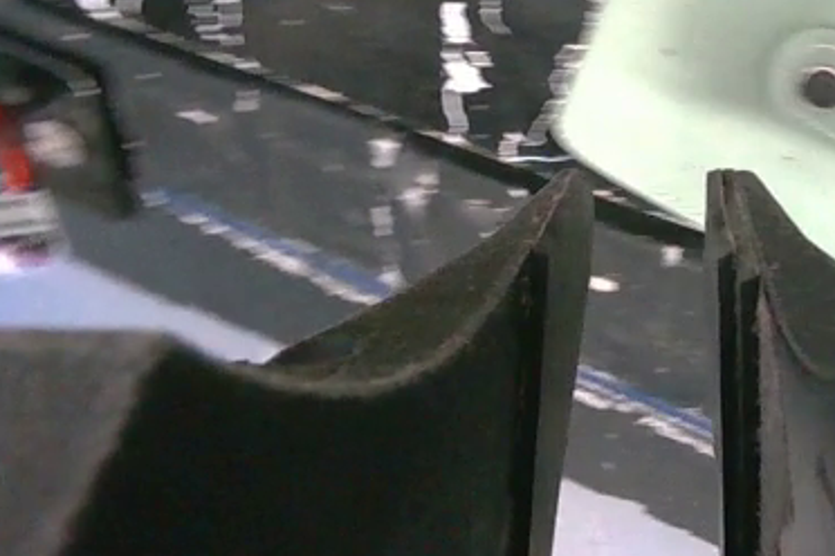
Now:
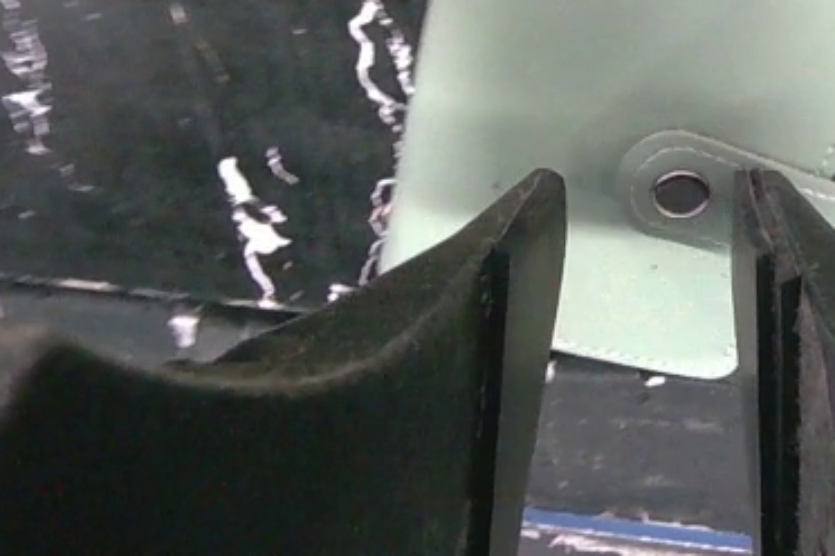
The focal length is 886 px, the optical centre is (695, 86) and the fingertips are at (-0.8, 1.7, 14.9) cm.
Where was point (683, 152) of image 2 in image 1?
[834, 51]
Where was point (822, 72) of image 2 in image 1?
out of view
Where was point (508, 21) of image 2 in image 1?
out of view
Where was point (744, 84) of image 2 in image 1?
out of view
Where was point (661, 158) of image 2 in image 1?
[814, 52]
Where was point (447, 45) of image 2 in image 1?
out of view
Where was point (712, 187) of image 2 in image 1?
out of view
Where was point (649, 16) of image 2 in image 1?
out of view
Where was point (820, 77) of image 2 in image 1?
out of view
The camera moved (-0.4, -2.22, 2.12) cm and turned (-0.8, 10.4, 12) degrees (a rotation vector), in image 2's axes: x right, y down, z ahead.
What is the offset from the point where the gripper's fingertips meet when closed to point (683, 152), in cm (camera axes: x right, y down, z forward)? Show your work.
Same point in image 1: (834, 51)
Lens distortion: small
Corrected for the turn = (834, 51) rotated by (0.8, -10.4, -12) degrees = (662, 28)
Parallax in y = 28 - 152 = -124 px
Pixels from centre = 28 - 86 = -58 px
Depth = (focal length * move down - pixels from centre * move ahead) / parallax = (886 * (-2.22) - (-58) * 2.12) / (-124) = (-1966.92 - (-122.96)) / (-124) = -1843.96 / (-124) = 14.9 cm
Right of the camera = (x - centre x) * depth / focal length = (683 - 695) * 14.9 / 886 = -0.2 cm
Down from the camera = (y - centre y) * depth / focal length = (152 - 86) * 14.9 / 886 = 1.1 cm
From the fingertips = (right, down, depth) - fingertips = (-0.2, 1.1, 14.9) - (-0.8, 1.7, 14.9) = (0.6, -0.6, 0.0) cm
Between the fingers? yes
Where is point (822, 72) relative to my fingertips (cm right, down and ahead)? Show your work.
Same point in image 1: out of view, so can't triangulate
Estimated depth: about 14.4 cm
Right of the camera = (x - centre x) * depth / focal length = (822 - 695) * 14.4 / 886 = 2.1 cm
Down from the camera = (y - centre y) * depth / focal length = (72 - 86) * 14.4 / 886 = -0.2 cm
From the fingertips = (right, down, depth) - fingertips = (2.1, -0.2, 14.4) - (-0.8, 1.7, 14.9) = (2.9, -1.9, -0.5) cm
Between the fingers? maybe
